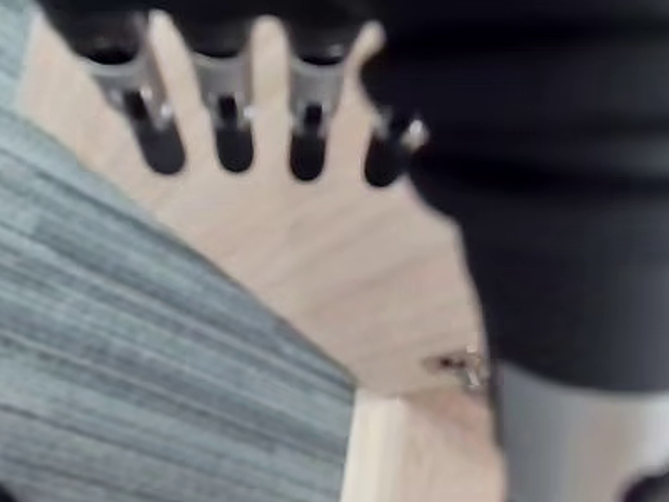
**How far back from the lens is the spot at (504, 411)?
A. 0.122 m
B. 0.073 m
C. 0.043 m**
B. 0.073 m

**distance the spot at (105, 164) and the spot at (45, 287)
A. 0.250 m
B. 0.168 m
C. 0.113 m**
C. 0.113 m

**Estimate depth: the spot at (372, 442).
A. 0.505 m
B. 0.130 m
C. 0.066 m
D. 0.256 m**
A. 0.505 m

